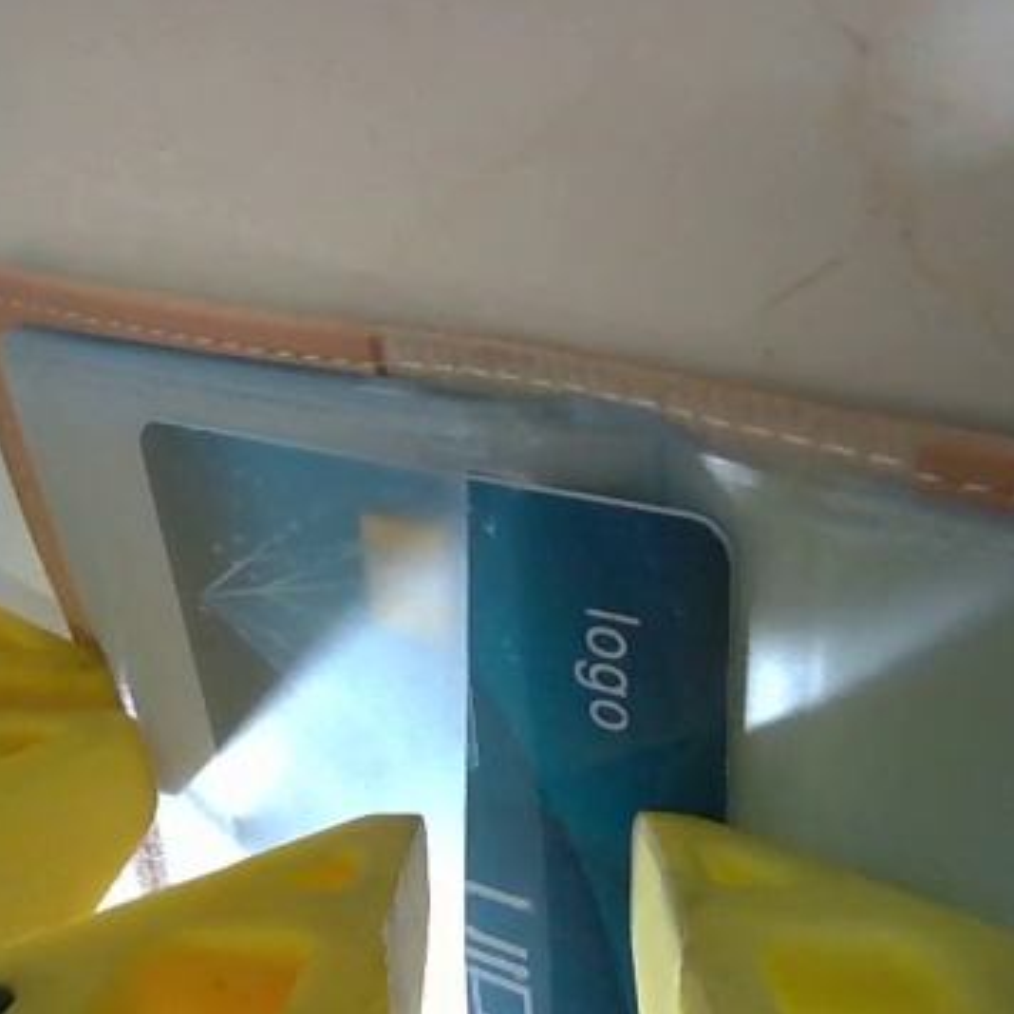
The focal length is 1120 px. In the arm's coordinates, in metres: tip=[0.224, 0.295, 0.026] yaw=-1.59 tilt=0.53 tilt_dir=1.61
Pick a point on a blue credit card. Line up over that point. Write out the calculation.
Blue credit card: pixel (596, 645)
Where the gripper would land: (558, 838)
Offset right in the picture: about 0.002 m
Offset up in the picture: about 0.020 m
Picture right, in the arm's axes = (cos(yaw), sin(yaw)) = (cos(-1.59), sin(-1.59)) = (-0.019, -1.000)
Picture up, in the arm's axes = (-sin(yaw), cos(yaw)) = (1.000, -0.019)
Move = offset right * picture right + offset up * picture up = 0.002 * (-0.019, -1.000) + 0.020 * (1.000, -0.019) = (0.020, -0.002) m
New position = tip + move = (0.224, 0.295) + (0.020, -0.002) = (0.244, 0.293) m
Length of the move = sqrt(0.020^2 + (-0.002)^2) = 0.02010 m
Lined up to begin with (within 0.02 m)? 0.02010 >= 0.02, so no
